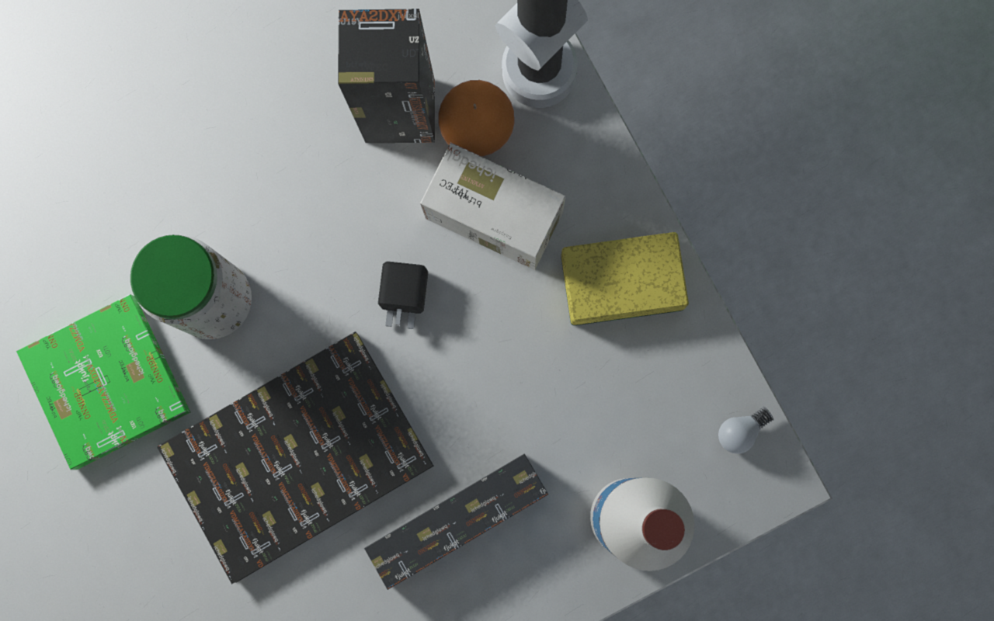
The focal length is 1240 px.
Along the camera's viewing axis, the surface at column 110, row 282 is 4.1 feet out.
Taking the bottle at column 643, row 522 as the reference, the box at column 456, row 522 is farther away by 0.8 feet.
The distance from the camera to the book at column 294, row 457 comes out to 4.0 feet.
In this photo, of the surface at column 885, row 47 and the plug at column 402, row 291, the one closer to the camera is the plug at column 402, row 291.
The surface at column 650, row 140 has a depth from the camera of 6.3 feet.
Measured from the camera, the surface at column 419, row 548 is 3.9 feet away.
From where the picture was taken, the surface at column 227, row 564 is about 3.9 feet away.
